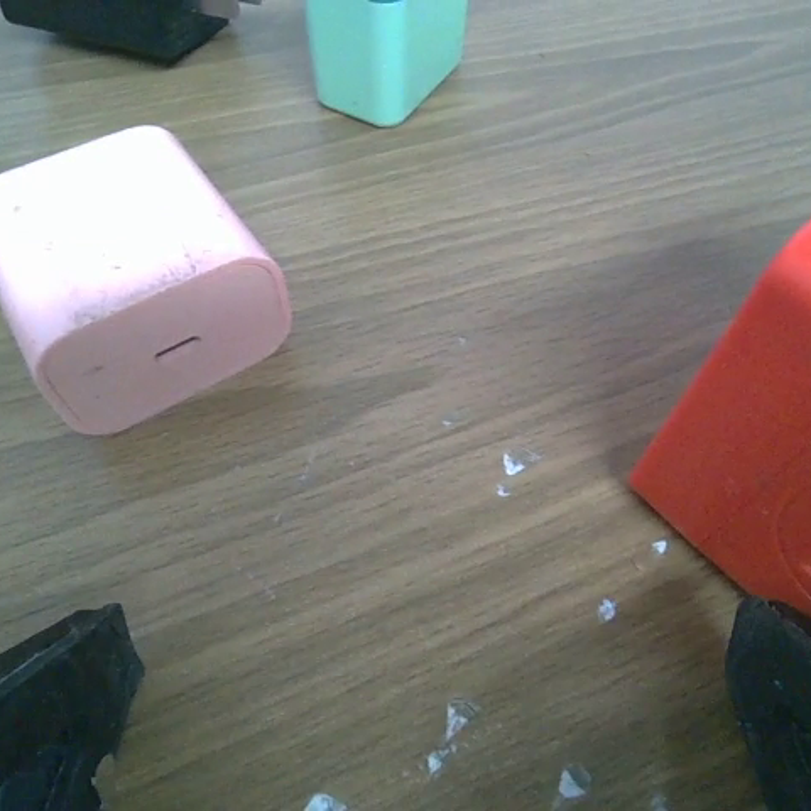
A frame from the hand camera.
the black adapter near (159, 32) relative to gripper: left: 6.8 centimeters / up: 8.7 centimeters / forward: 12.0 centimeters
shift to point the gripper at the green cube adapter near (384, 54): left: 1.0 centimeters / up: 8.1 centimeters
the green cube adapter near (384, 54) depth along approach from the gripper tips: 9.8 centimeters
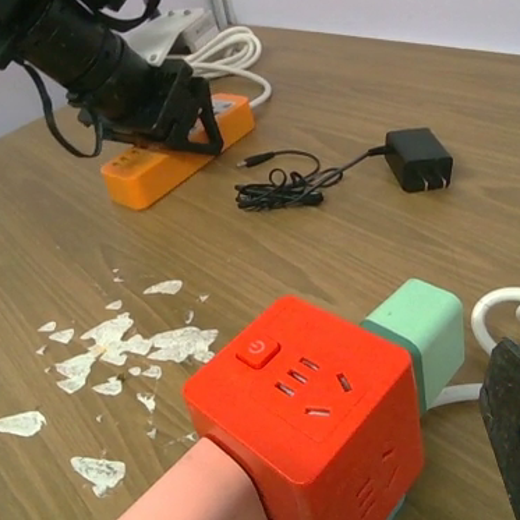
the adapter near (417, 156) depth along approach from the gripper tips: 28.5 centimeters
